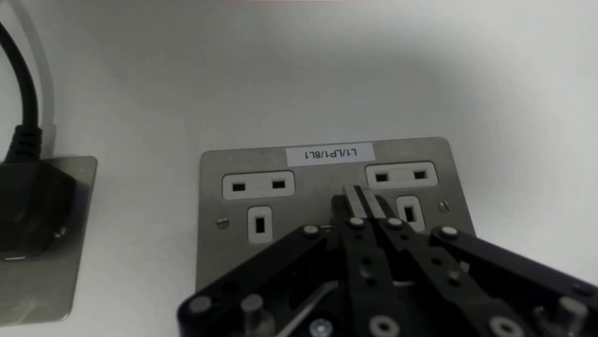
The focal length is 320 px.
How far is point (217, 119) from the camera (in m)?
0.196
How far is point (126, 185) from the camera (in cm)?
17.9
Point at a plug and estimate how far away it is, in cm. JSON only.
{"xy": [32, 206], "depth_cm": 15.2}
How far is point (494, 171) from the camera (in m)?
0.185
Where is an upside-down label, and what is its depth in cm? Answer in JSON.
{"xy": [331, 154], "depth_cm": 18.7}
